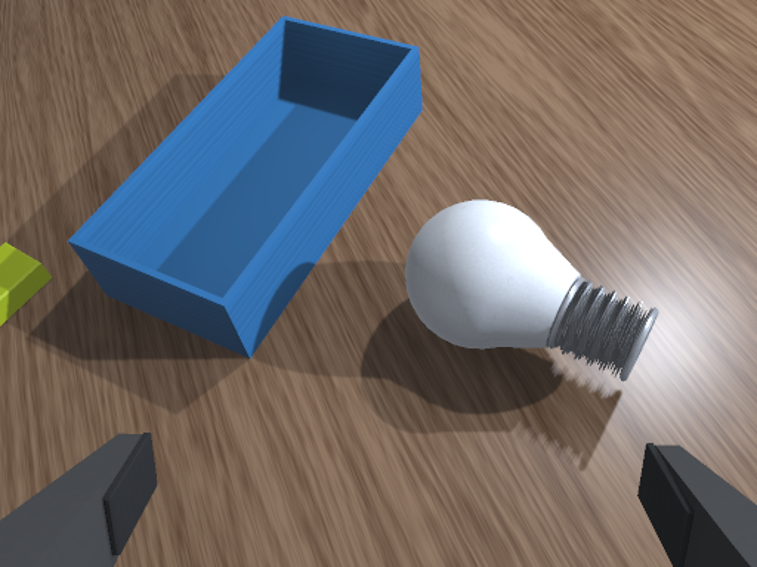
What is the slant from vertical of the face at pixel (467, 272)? 54 degrees
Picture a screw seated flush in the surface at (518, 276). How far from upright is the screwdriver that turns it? 34 degrees
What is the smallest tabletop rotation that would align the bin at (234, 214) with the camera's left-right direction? 62 degrees
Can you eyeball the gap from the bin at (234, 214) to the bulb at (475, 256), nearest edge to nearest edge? 4.3 cm
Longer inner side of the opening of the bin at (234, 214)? 14.3 cm
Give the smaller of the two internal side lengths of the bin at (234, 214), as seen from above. 6.6 cm
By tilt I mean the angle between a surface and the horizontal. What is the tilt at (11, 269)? 0 degrees
